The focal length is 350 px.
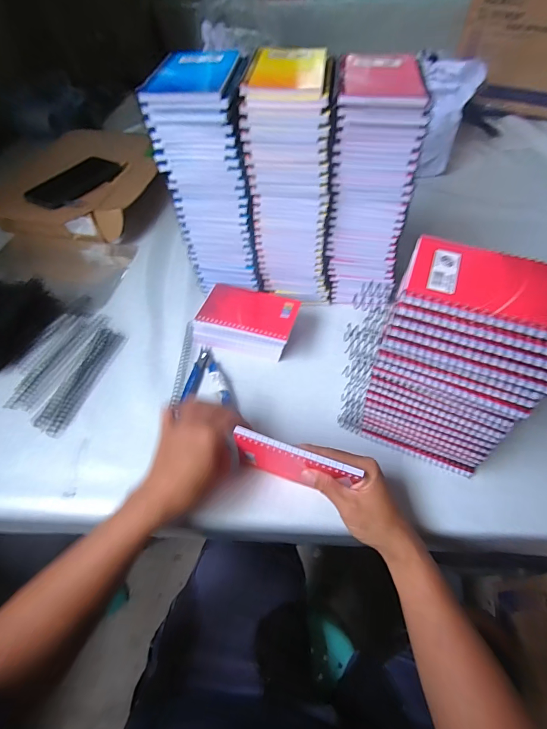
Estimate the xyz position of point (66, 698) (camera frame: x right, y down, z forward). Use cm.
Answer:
(-50.5, 81.3, 86.3)

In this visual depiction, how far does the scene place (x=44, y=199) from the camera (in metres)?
0.616

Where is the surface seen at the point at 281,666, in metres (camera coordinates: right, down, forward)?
(0.009, 0.345, 0.404)

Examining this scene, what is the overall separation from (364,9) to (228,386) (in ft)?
7.464

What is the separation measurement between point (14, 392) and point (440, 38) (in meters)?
2.495

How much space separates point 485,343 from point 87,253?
671 millimetres

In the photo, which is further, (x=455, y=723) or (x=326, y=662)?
(x=326, y=662)

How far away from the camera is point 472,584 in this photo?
85.6 cm

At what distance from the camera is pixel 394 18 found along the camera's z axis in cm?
180.4

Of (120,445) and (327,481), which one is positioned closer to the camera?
(327,481)

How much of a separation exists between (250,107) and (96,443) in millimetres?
412

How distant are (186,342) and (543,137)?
39.75 inches

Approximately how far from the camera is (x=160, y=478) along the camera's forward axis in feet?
1.088

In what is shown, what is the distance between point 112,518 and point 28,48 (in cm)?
133.1

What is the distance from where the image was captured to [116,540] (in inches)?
12.02

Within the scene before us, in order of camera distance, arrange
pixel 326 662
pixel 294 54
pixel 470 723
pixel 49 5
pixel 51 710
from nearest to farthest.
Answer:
pixel 470 723, pixel 294 54, pixel 326 662, pixel 51 710, pixel 49 5

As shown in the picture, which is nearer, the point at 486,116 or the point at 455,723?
the point at 455,723

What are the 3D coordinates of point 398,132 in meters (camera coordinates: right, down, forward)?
(0.126, -0.235, 0.359)

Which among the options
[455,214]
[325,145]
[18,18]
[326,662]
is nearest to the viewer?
[325,145]

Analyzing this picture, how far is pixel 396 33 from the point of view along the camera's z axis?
182.6 centimetres

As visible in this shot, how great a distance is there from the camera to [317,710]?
1.137 feet

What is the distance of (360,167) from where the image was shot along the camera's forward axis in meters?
0.395

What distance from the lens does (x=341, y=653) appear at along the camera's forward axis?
488 millimetres
